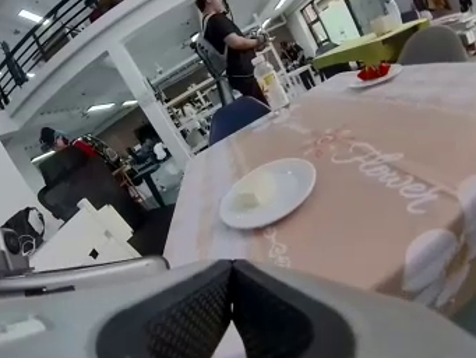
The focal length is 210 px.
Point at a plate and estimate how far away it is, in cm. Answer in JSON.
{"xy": [289, 181], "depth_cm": 30.4}
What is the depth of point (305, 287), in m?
0.073
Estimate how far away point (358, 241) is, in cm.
15.9
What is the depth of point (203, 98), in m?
3.314
